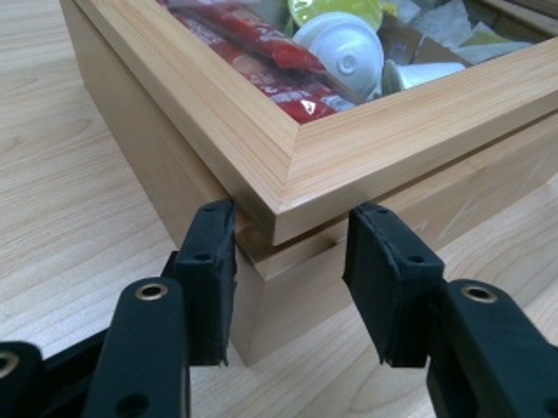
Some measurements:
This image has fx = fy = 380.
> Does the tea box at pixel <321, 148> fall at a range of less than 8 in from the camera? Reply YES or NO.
YES.
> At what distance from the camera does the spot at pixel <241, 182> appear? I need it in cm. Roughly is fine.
9
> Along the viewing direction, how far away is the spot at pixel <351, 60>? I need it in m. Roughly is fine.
0.18
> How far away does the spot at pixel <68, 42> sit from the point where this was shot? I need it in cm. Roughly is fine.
29
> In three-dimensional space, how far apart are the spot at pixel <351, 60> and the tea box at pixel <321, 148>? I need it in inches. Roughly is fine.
4
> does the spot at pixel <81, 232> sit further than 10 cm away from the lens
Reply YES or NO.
YES.
